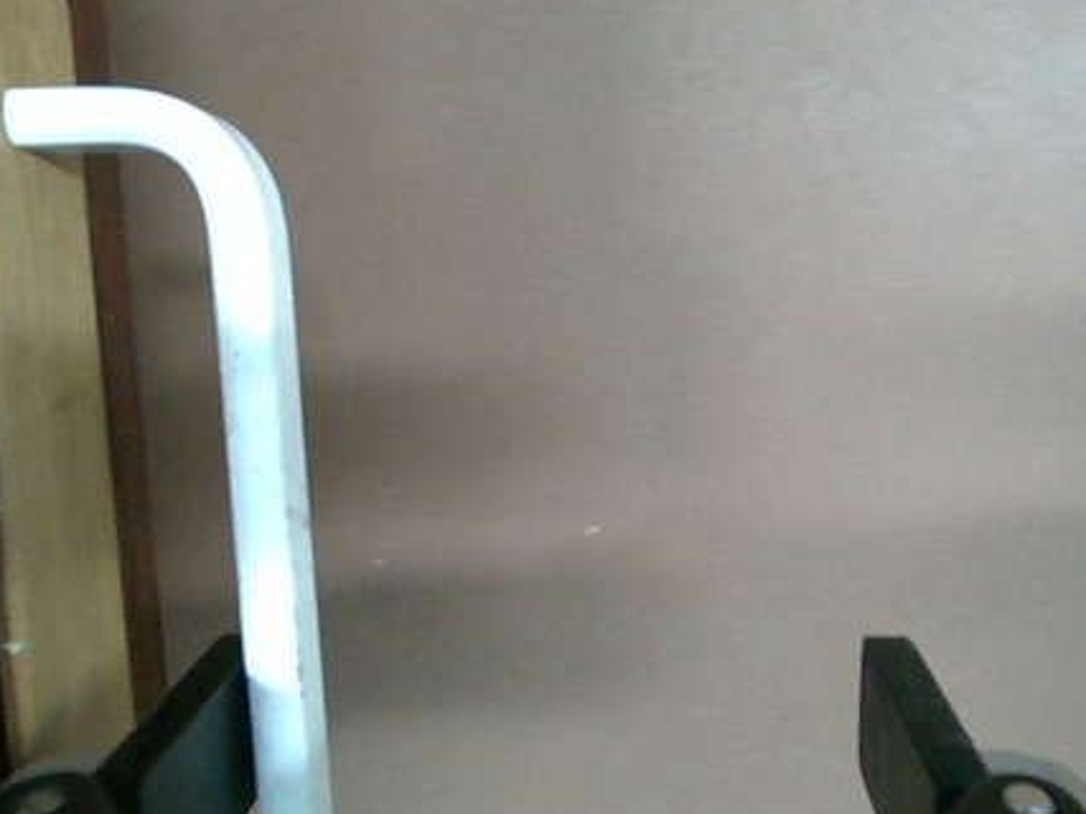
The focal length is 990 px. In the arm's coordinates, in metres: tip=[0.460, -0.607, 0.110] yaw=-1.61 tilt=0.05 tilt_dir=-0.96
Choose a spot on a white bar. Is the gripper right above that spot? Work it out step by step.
White bar: at (47, 118)
Where the gripper would land: (581, 519)
Gap right in the image ~ -0.068 m
Gap up in the image ~ 0.093 m
Image right, in the arm's axes = (cos(yaw), sin(yaw)) = (cos(-1.61), sin(-1.61)) = (-0.039, -0.999)
Image up, in the arm's axes = (-sin(yaw), cos(yaw)) = (0.999, -0.039)
Move = gap right * image right + gap up * image up = -0.068 * (-0.039, -0.999) + 0.093 * (0.999, -0.039) = (0.096, 0.064) m
New position = tip + move = (0.460, -0.607) + (0.096, 0.064) = (0.556, -0.543) m
Length of the move = sqrt(0.096**2 + 0.064**2) = 0.115 m
Lined up (within 0.02 m)? 0.115 >= 0.02, so no
